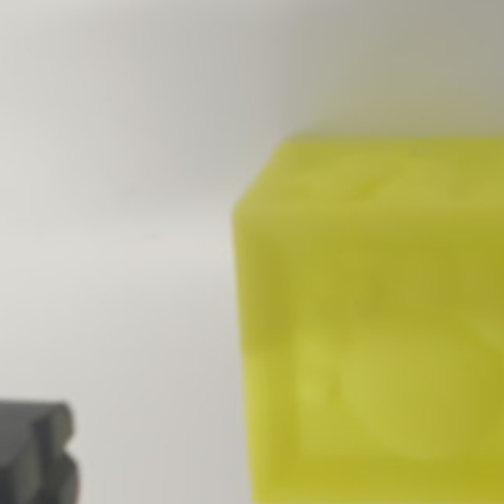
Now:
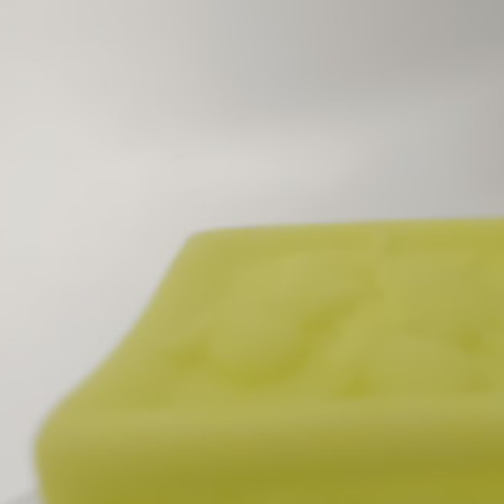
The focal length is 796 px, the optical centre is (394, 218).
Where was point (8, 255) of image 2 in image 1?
out of view
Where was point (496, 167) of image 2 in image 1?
out of view
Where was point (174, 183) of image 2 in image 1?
[126, 226]
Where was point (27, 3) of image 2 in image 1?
out of view
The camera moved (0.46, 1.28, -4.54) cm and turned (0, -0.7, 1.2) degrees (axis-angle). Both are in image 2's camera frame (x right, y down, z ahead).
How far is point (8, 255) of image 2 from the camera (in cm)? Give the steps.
In image 1: out of view, so can't triangulate
Depth ≈ 23.0 cm
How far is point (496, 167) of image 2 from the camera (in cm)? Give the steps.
In image 1: out of view, so can't triangulate
Depth ≈ 22.2 cm
